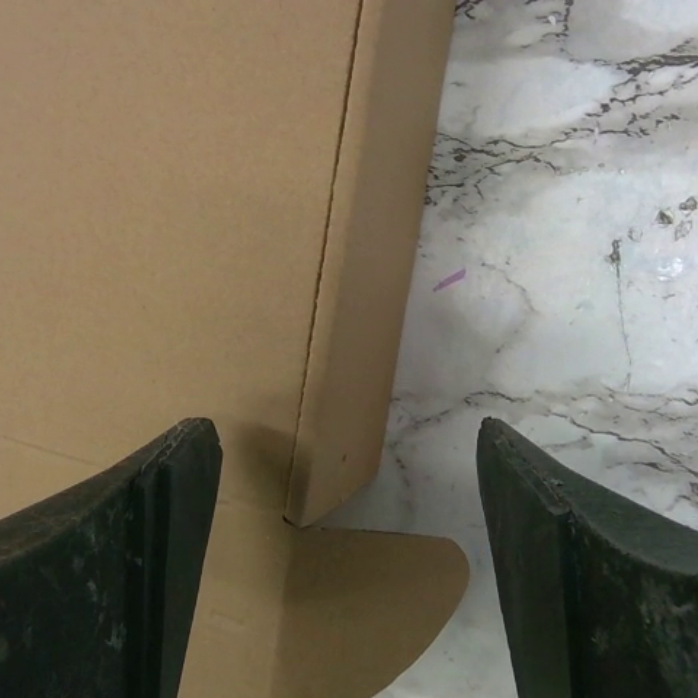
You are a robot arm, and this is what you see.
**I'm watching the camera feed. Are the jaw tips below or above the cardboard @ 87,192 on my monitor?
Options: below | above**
below

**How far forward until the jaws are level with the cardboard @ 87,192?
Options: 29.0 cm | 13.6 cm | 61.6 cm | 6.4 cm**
6.4 cm

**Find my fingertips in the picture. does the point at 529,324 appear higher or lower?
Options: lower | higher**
higher

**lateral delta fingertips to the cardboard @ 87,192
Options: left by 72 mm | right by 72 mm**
left by 72 mm

